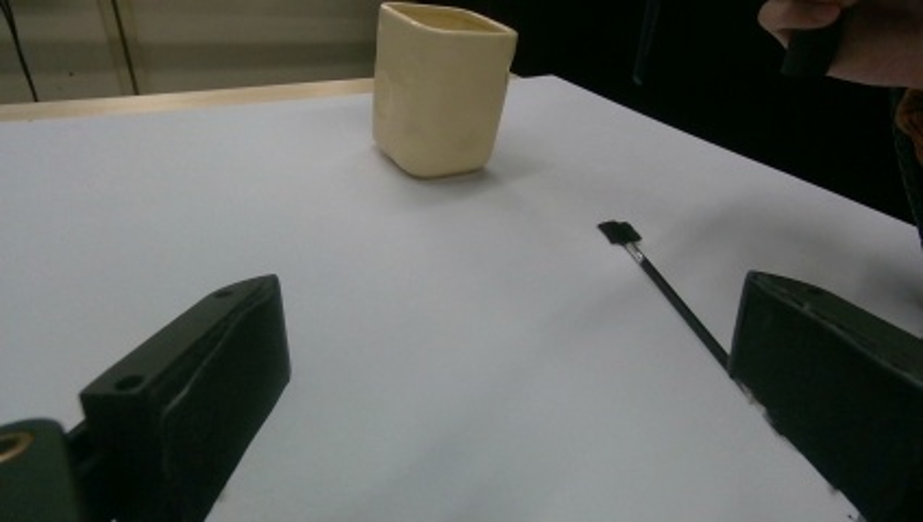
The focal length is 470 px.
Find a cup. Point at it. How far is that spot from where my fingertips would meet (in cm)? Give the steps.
Where the fingertips would meet: at (502, 292), depth ≈ 11.4 cm
Cup: at (440, 88), depth ≈ 32.1 cm
Ahead = object depth - fingertip depth = 32.1 - 11.4 = 20.7 cm
Right of the fingertips ≈ -2.4 cm
Down from the fingertips ≈ -12.6 cm
Total distance = sqrt(ahead^2 + right^2 + down^2) = sqrt(20.7^2 + (-2.4)^2 + (-12.6)^2) = 24.4 cm
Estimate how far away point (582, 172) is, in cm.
43.1
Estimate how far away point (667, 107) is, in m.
0.936
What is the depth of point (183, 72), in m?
1.313
